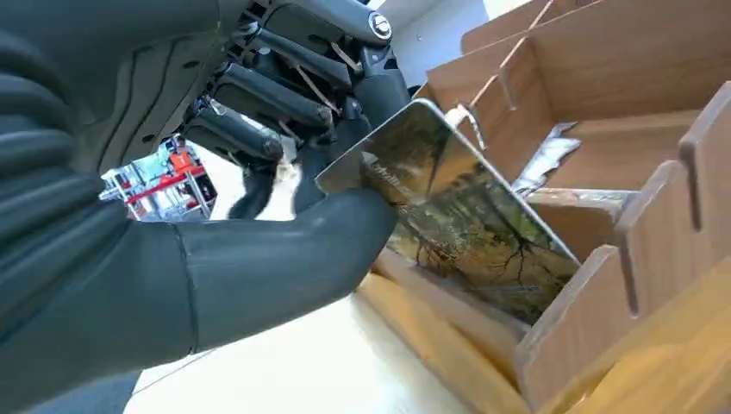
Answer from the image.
Say the depth of point x=689, y=108.
Answer: Around 14.6 cm
Point x=446, y=95: less than 10 cm from camera?
Answer: No
How far off is point x=446, y=75 from whoever took this picture?
Answer: Around 25.8 cm
